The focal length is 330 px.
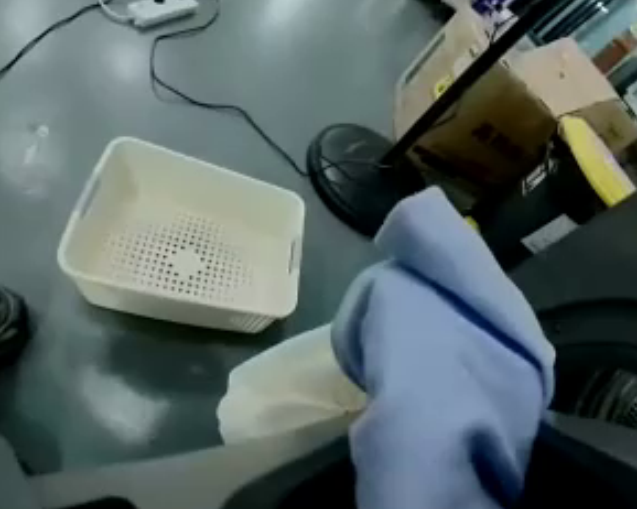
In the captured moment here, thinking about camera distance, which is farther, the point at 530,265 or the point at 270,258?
the point at 270,258

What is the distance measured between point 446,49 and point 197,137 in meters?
0.856

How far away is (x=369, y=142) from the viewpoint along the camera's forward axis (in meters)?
1.016

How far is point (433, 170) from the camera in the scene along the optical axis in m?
1.164

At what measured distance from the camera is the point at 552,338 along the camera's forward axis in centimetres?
23.9

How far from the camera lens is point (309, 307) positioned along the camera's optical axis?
0.744m

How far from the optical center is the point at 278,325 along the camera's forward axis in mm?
697

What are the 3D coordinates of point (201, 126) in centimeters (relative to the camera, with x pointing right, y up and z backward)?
(-30.3, 30.7, -84.4)

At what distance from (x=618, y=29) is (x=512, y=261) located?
1715 millimetres

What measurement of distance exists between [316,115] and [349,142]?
16.0cm

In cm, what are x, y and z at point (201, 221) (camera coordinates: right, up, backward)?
(-24.2, 6.6, -72.5)

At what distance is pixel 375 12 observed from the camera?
1741 millimetres

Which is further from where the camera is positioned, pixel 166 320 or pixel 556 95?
pixel 556 95

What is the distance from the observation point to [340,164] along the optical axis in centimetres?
92.7

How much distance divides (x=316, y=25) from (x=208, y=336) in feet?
4.374

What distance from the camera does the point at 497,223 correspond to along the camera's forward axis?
886mm

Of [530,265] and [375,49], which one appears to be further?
[375,49]
